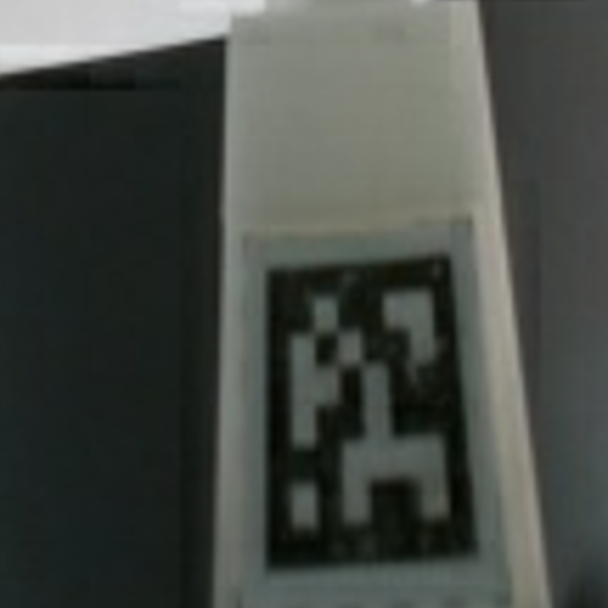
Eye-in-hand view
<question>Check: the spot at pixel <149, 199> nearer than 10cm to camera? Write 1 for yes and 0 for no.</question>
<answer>0</answer>
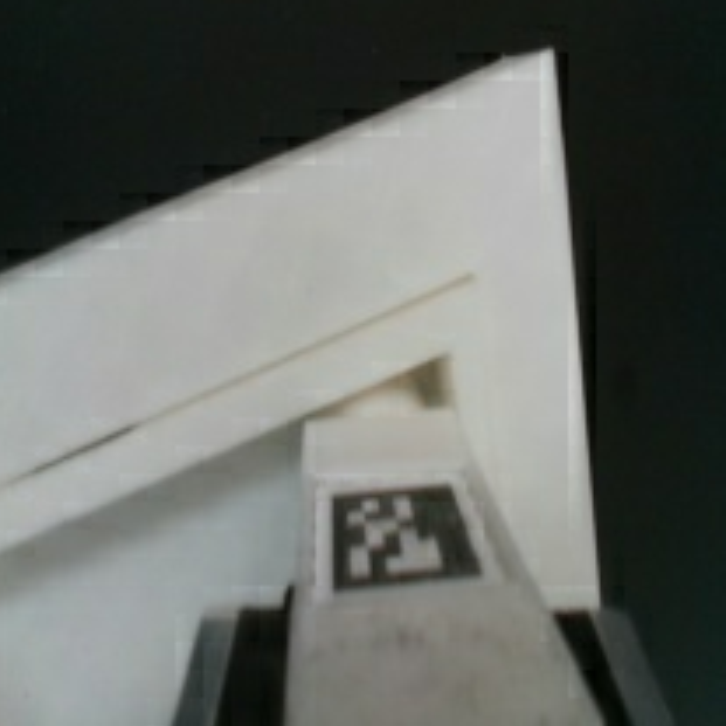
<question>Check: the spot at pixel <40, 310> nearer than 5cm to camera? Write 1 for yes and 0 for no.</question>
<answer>0</answer>
